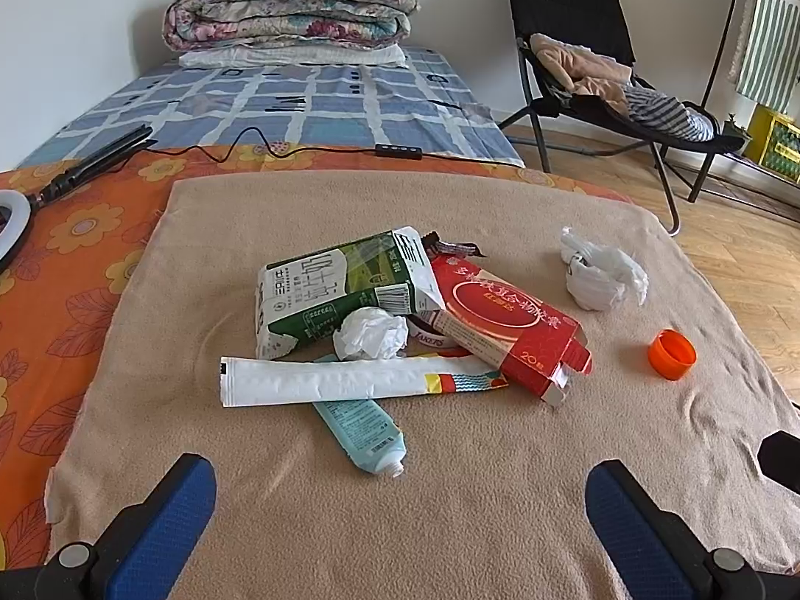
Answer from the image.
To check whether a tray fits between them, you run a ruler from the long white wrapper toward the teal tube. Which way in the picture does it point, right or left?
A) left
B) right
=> B
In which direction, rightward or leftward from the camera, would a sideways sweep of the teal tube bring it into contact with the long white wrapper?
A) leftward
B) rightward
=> A
